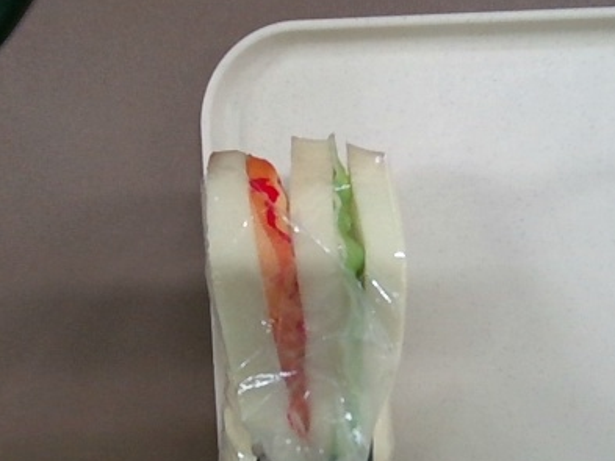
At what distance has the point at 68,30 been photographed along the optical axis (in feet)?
0.781

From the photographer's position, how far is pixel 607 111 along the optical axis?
0.652ft

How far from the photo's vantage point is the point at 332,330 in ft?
0.461

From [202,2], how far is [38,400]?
0.555 feet

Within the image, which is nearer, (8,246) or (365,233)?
(365,233)

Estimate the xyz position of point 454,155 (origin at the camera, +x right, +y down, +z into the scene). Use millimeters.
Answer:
(52, -26, 210)

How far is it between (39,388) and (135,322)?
51mm

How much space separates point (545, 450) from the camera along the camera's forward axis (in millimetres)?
210

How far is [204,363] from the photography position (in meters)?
0.237

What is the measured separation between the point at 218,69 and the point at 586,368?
0.544ft

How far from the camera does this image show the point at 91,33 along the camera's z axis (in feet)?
0.776

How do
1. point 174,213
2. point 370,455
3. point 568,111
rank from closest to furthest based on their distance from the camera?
point 370,455 < point 568,111 < point 174,213

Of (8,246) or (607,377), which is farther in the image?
(8,246)

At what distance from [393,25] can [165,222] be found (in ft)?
0.360

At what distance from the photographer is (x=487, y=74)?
20.6 cm

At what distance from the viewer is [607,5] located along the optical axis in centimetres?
19.8

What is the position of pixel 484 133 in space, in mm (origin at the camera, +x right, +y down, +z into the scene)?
(61, -34, 207)

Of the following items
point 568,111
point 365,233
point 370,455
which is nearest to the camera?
point 370,455

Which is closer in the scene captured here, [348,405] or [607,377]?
[348,405]

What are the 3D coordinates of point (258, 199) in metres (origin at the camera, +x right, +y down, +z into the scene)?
(-0.012, -0.008, 0.158)

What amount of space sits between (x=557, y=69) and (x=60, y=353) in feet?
0.709

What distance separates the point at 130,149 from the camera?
237 millimetres

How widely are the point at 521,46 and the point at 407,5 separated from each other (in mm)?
42
